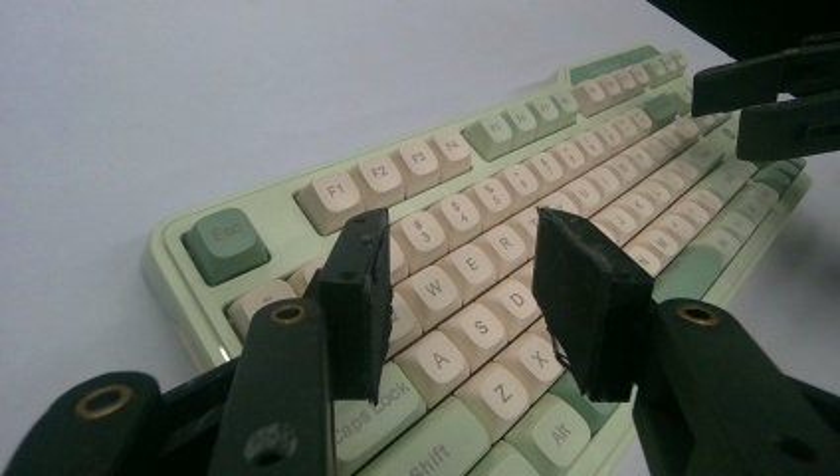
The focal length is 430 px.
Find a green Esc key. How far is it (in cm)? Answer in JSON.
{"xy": [222, 242], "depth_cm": 12.2}
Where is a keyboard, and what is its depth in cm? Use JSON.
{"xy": [593, 147], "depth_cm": 21.1}
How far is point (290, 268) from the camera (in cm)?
13.4
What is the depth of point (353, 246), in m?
0.087
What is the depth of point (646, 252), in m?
0.183
